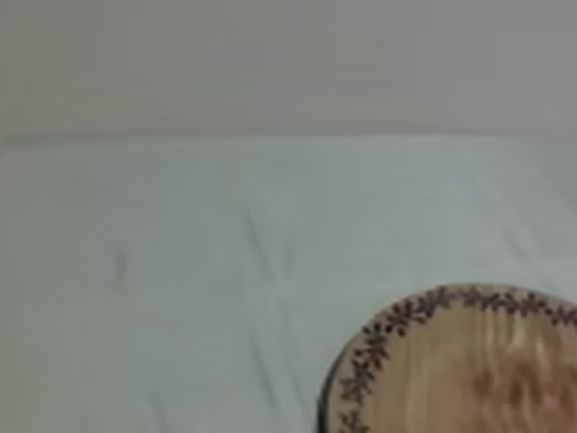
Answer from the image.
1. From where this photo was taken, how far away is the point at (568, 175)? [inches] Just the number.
28.2
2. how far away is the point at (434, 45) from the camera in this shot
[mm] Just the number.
671
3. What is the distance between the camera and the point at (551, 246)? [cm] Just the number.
62.1
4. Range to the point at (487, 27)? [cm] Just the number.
67.3
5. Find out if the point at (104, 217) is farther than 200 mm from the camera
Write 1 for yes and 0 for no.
1
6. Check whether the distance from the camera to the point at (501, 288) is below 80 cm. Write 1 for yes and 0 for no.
1
